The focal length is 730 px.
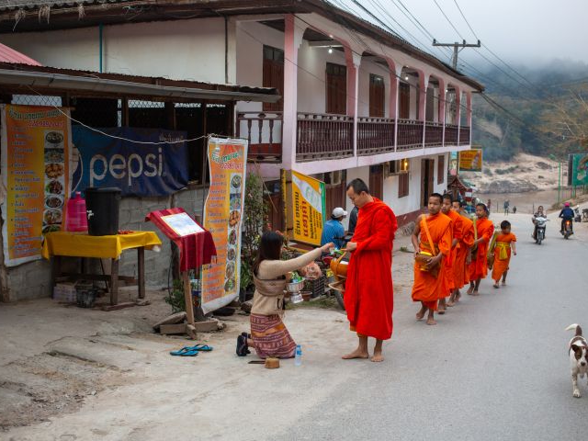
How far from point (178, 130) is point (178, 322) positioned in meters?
3.89

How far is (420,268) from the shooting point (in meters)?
9.98

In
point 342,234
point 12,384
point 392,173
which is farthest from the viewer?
point 392,173

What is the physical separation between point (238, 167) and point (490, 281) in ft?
26.7

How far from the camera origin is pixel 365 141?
18.2 metres

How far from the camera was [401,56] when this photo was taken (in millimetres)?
20922

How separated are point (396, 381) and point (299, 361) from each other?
1025 millimetres

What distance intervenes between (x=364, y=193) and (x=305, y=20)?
6.85m

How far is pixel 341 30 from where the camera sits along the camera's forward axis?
15.3 metres

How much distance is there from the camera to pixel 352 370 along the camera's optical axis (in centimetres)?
723

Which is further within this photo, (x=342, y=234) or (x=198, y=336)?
(x=342, y=234)

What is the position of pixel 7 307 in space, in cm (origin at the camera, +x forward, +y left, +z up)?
(826, 326, -99)

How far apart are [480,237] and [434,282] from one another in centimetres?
390

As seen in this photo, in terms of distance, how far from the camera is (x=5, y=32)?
15391 millimetres

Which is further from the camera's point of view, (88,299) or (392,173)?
(392,173)

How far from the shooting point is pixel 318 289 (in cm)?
1167

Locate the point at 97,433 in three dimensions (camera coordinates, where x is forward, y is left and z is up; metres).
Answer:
(5.20, 1.40, -1.52)

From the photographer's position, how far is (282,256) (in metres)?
11.6

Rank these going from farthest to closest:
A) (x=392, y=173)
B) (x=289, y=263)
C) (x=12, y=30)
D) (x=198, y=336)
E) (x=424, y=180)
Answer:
1. (x=424, y=180)
2. (x=392, y=173)
3. (x=12, y=30)
4. (x=198, y=336)
5. (x=289, y=263)

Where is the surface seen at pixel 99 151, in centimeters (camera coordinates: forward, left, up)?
(970, 259, 93)

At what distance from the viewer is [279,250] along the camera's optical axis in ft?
23.9

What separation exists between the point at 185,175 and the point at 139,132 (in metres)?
1.29

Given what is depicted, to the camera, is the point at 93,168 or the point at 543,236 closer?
the point at 93,168
